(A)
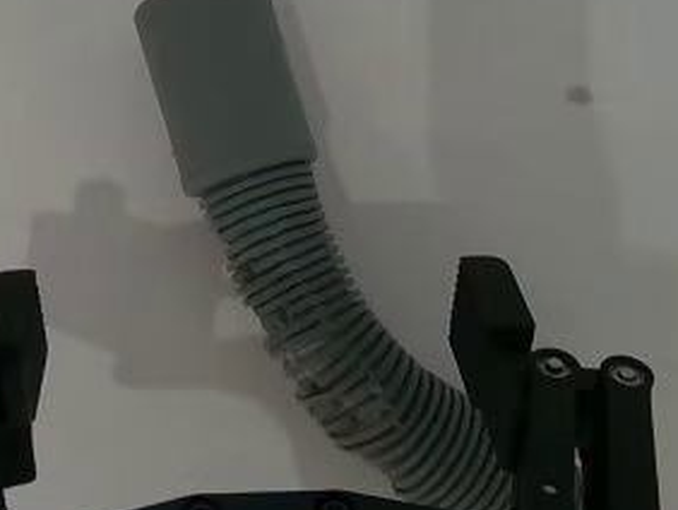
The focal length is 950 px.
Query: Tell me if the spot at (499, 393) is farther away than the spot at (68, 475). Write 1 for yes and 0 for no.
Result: 0
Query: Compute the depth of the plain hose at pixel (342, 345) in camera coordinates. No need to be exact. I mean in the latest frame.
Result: approximately 19 centimetres
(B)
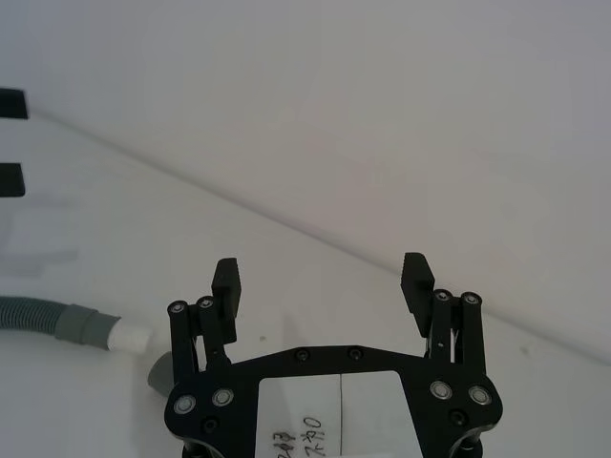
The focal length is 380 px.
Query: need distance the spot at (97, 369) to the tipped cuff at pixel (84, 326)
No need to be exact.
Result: approximately 4 centimetres
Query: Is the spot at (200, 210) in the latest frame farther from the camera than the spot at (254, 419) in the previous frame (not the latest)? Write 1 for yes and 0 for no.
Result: 1
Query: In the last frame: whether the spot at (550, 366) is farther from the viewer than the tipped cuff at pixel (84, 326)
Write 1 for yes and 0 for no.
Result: 1
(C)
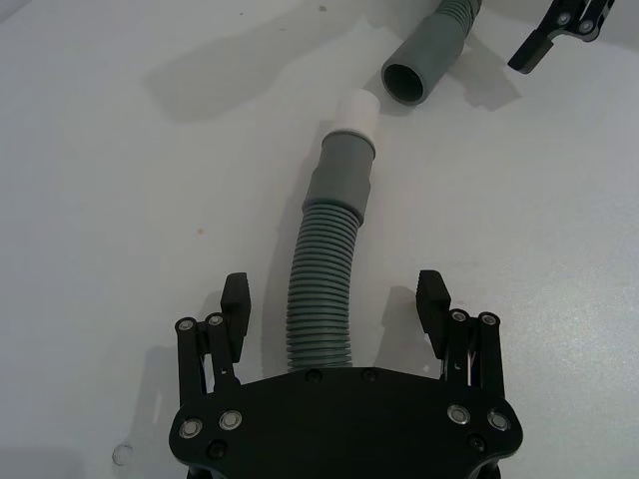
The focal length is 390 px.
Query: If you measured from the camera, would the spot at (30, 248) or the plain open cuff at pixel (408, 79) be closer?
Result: the spot at (30, 248)
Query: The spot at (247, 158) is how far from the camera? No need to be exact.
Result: approximately 21 centimetres
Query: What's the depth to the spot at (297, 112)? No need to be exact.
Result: approximately 23 centimetres
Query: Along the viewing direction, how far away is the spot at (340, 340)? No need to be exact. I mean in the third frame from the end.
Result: approximately 19 centimetres
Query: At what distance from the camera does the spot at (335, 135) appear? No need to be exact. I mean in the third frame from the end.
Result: approximately 21 centimetres
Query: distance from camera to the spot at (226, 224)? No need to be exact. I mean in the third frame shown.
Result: approximately 20 centimetres
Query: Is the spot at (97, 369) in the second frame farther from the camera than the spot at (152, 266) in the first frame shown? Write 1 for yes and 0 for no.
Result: 1
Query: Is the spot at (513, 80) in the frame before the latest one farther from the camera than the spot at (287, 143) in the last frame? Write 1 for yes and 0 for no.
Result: 1
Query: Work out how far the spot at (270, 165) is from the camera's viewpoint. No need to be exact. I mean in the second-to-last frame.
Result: approximately 44 centimetres
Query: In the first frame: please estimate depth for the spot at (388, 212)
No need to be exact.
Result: approximately 21 centimetres
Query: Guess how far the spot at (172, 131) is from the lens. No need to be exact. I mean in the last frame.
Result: approximately 22 centimetres
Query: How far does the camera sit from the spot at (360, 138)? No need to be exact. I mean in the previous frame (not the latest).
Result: approximately 38 centimetres
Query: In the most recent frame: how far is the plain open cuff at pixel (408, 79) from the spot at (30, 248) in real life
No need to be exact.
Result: approximately 22 centimetres
